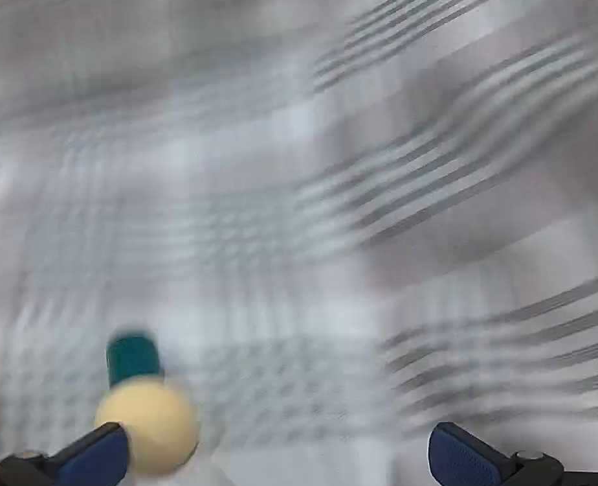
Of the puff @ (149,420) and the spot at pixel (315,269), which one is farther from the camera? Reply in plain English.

Looks like the spot at pixel (315,269).

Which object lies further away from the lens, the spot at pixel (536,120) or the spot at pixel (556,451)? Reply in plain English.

I think the spot at pixel (536,120).

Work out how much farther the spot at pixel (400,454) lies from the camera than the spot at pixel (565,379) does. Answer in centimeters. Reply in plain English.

About 3.0cm.

